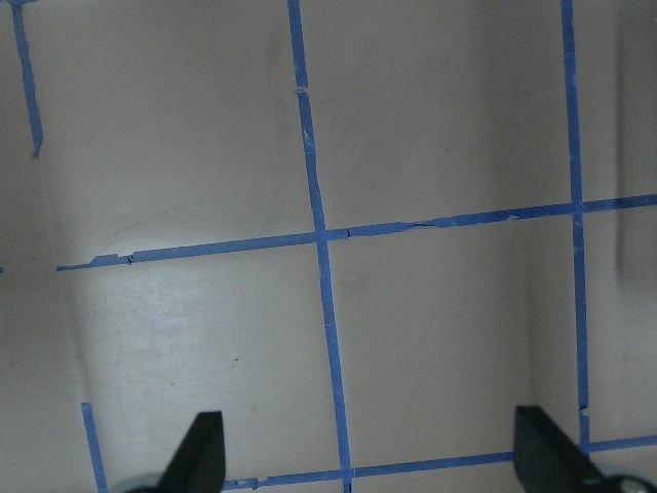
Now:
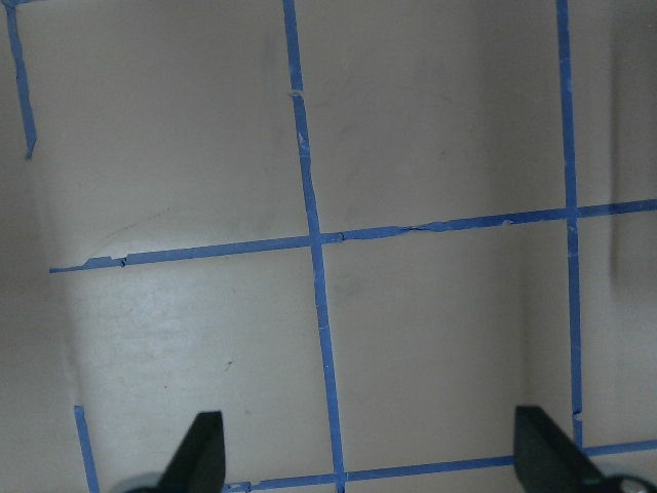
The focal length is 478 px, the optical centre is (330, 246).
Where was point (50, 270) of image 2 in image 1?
[58, 268]
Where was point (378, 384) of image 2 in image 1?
[384, 380]
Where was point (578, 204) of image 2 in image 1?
[583, 199]
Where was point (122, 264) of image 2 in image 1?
[129, 262]
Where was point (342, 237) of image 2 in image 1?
[348, 233]
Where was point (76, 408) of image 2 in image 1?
[84, 405]
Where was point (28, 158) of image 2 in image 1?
[34, 157]
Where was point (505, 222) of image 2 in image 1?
[511, 217]
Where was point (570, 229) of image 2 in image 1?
[575, 224]
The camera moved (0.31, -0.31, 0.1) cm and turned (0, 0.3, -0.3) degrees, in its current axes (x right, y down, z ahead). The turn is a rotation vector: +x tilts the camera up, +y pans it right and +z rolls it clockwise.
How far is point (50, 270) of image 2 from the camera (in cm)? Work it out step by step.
Same point in image 1: (58, 268)
Lens distortion: small
With the camera's turn undone = (58, 268) rotated by (0, -0.3, 0.3) degrees = (55, 267)
Parallax in x = 55 - 50 = 5 px, too small to triangulate
Depth ≈ 44.6 cm
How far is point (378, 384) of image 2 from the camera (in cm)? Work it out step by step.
Same point in image 1: (384, 380)
Lens distortion: small
With the camera's turn undone = (384, 380) rotated by (0, -0.3, 0.3) degrees = (381, 380)
Parallax in y = 380 - 384 = -4 px, too small to triangulate
Depth ≈ 46.3 cm
